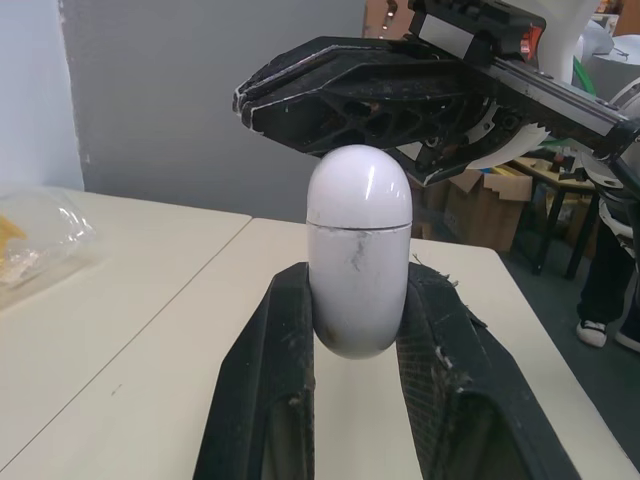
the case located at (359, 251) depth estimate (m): 0.074
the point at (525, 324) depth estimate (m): 0.421
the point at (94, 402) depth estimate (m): 0.274
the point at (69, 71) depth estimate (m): 0.735
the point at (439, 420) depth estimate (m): 0.062
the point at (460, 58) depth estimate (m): 0.115
